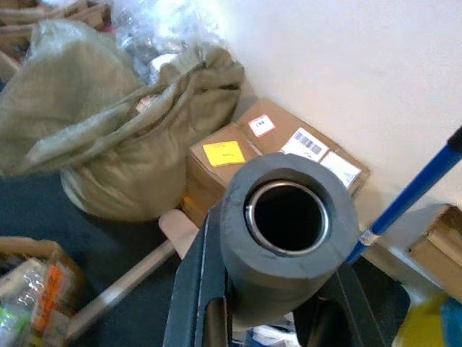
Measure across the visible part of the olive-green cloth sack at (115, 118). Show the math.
True size ≈ 44.5 cm
Endpoints: (98, 216), (126, 56)
Size in the image = √((126 - 98)² + (216 - 56)²) = 162 px
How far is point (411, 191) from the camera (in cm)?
37.4
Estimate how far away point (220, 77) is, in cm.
77.4
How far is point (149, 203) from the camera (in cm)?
80.0
